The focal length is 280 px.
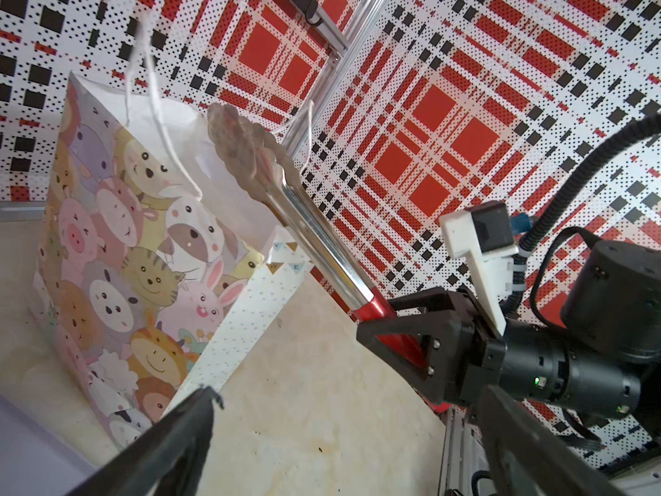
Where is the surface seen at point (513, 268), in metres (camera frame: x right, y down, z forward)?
(0.137, 0.014, 0.201)

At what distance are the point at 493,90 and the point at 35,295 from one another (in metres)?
0.778

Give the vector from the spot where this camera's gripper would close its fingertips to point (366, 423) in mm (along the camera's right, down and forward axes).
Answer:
(61, 245, 406)

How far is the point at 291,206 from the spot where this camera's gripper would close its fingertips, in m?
0.131

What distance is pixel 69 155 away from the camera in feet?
0.789

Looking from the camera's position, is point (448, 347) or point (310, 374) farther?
point (310, 374)

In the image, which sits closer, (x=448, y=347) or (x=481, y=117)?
(x=448, y=347)

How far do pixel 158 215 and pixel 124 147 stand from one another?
0.051 m

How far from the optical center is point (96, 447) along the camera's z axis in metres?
0.291

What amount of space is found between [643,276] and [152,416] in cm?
39.6

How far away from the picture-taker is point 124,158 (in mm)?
214

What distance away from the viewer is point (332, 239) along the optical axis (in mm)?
210

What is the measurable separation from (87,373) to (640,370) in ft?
1.528

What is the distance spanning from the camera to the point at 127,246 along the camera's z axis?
0.755ft

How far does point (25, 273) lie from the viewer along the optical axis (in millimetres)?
362

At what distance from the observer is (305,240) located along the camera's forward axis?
0.206m

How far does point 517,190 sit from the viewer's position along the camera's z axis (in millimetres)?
557

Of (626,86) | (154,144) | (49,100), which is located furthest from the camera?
(626,86)

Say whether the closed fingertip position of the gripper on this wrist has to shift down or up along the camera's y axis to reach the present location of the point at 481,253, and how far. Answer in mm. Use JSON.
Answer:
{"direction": "up", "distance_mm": 46}

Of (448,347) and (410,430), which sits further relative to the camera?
(410,430)

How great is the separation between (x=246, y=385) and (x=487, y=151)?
614mm

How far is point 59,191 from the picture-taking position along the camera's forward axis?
0.840 ft

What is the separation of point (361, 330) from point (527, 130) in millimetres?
560

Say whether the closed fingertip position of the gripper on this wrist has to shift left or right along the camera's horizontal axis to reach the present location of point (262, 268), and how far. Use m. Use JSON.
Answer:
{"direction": "left", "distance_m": 0.055}

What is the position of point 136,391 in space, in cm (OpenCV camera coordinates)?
(-17.6, 12.3, 26.8)

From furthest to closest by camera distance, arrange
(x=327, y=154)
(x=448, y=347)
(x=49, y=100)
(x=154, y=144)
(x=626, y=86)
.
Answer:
(x=327, y=154), (x=626, y=86), (x=49, y=100), (x=154, y=144), (x=448, y=347)

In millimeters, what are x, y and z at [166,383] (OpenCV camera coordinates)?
(-142, 111, 254)
